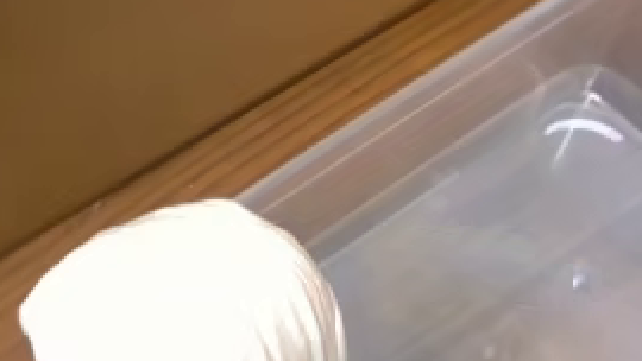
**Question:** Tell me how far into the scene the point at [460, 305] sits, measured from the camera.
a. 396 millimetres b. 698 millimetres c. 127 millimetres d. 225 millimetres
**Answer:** a.

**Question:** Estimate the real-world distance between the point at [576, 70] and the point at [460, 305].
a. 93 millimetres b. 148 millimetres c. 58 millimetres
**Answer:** b.

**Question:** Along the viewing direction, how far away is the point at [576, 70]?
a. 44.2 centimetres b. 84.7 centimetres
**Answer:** a.

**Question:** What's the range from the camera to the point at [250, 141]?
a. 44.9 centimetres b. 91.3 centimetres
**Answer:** a.

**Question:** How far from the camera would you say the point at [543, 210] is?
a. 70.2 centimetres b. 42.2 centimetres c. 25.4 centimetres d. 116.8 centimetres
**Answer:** b.

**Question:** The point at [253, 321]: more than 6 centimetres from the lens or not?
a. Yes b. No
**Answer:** a.

